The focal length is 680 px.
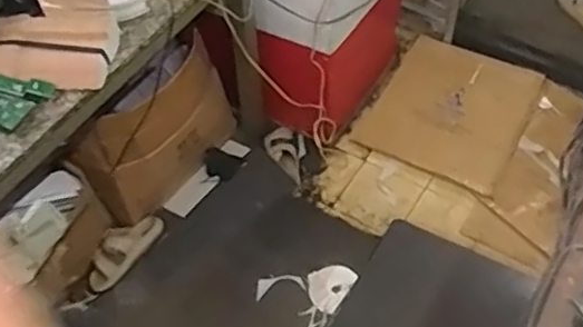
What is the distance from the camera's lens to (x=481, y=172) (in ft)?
6.926

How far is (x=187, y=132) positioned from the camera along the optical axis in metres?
1.965

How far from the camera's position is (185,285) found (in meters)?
1.903

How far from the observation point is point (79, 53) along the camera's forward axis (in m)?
1.351

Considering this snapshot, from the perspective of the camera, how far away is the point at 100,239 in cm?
192.9

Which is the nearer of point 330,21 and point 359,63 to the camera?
point 330,21

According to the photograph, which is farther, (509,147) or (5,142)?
(509,147)

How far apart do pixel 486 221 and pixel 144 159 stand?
39.73 inches

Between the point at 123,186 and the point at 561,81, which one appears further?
the point at 561,81

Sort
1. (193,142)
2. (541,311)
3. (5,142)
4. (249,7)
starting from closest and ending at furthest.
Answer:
(541,311) → (5,142) → (249,7) → (193,142)

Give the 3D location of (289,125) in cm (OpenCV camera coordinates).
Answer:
(-0.7, -12.4, 218.4)

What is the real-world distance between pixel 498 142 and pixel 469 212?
277mm

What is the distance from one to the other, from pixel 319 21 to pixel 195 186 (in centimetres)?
66.6

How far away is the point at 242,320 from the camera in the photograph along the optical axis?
1825 millimetres

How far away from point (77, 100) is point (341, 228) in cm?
93.8

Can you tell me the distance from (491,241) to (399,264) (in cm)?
32.1

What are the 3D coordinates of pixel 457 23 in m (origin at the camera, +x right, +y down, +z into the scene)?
(0.605, -0.510, 2.456)

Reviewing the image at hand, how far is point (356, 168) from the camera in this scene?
85.87 inches

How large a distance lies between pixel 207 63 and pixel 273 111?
29.7 centimetres

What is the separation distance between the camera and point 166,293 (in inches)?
74.31

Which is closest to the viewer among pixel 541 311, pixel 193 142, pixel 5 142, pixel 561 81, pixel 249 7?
pixel 541 311

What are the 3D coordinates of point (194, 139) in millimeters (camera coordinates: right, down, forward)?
(-288, -72, 2031)

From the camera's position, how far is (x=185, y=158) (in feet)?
6.752
